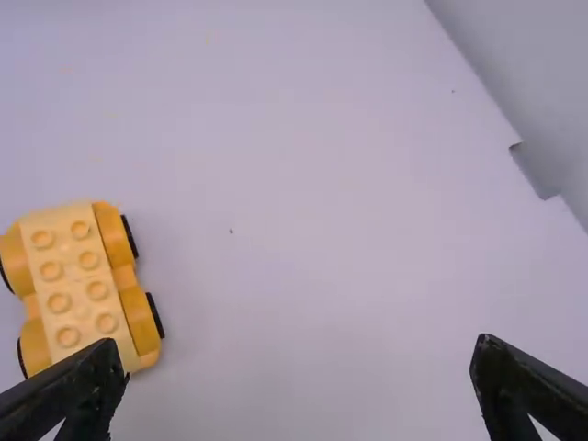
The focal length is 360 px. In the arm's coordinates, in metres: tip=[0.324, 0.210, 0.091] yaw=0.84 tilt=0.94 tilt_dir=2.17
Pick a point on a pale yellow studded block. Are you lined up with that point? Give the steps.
Pale yellow studded block: at (80, 307)
Spot straight below the gripper: (227, 379)
Gap right in the picture ≈ -0.074 m
Gap up in the picture ≈ 0.027 m
Picture right, in the arm's axes = (cos(yaw), sin(yaw)) = (cos(0.84), sin(0.84)) = (0.667, 0.745)
Picture up, in the arm's axes = (-sin(yaw), cos(yaw)) = (-0.745, 0.667)
Move = gap right × picture right + gap up × picture up = -0.074 × (0.667, 0.745) + 0.027 × (-0.745, 0.667) = (-0.069, -0.037) m
New position = tip + move = (0.324, 0.210) + (-0.069, -0.037) = (0.255, 0.173) m
Distance to move = √((-0.069)² + (-0.037)²) = 0.078 m
Lined up (within 0.02 m)? 0.078 ≥ 0.02, so no
